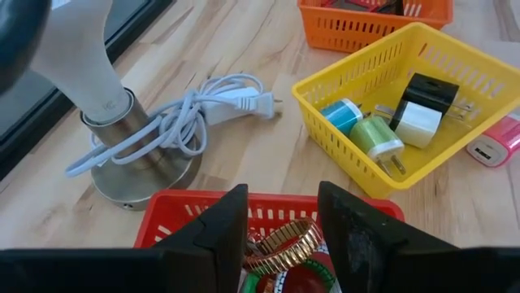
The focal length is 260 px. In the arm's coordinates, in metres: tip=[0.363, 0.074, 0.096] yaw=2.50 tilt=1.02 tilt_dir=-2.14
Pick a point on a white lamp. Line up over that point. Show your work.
White lamp: pixel (98, 97)
Where the gripper would land: (290, 239)
Gap right in the image ~ -0.117 m
Gap up in the image ~ 0.078 m
Image right, in the arm's axes = (cos(yaw), sin(yaw)) = (cos(2.50), sin(2.50)) = (-0.801, 0.598)
Image up, in the arm's axes = (-sin(yaw), cos(yaw)) = (-0.598, -0.801)
Move = gap right * image right + gap up * image up = -0.117 * (-0.801, 0.598) + 0.078 * (-0.598, -0.801) = (0.047, -0.132) m
New position = tip + move = (0.363, 0.074) + (0.047, -0.132) = (0.410, -0.058) m
Distance to move = sqrt(0.047**2 + (-0.132)**2) = 0.140 m
Lined up to begin with (within 0.02 m)? 0.140 >= 0.02, so no
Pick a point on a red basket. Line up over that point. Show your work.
Red basket: pixel (175, 213)
Where the gripper would land: (290, 239)
Gap right in the image ~ -0.075 m
Gap up in the image ~ 0.022 m
Image right, in the arm's axes = (cos(yaw), sin(yaw)) = (cos(2.50), sin(2.50)) = (-0.801, 0.598)
Image up, in the arm's axes = (-sin(yaw), cos(yaw)) = (-0.598, -0.801)
Move = gap right * image right + gap up * image up = -0.075 * (-0.801, 0.598) + 0.022 * (-0.598, -0.801) = (0.047, -0.062) m
New position = tip + move = (0.363, 0.074) + (0.047, -0.062) = (0.410, 0.012) m
Distance to move = sqrt(0.047**2 + (-0.062)**2) = 0.078 m
Lined up to begin with (within 0.02 m)? 0.078 >= 0.02, so no
